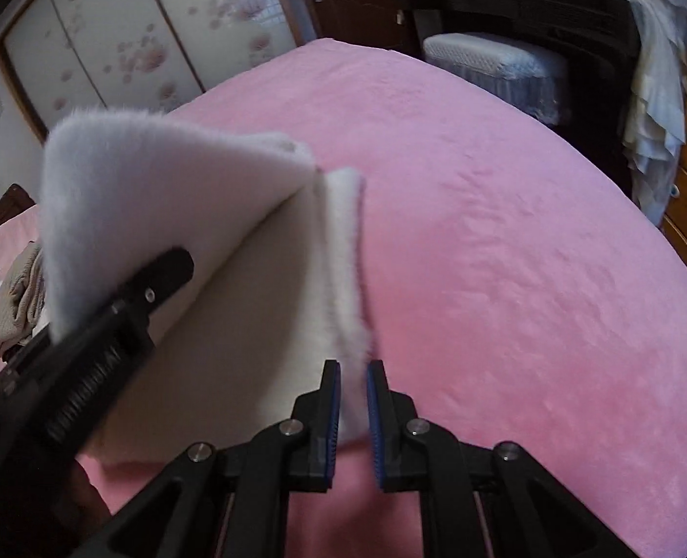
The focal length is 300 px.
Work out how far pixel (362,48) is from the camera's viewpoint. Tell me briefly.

Approximately 62.4 centimetres.

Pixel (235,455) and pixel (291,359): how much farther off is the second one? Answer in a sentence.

The gap is 8.9 centimetres.

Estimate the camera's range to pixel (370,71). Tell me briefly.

Maybe 44.8 centimetres.

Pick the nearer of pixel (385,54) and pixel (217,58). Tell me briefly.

Pixel (385,54).

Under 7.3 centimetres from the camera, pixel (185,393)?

Nope

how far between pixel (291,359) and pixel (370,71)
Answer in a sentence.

It's about 51.9 centimetres.

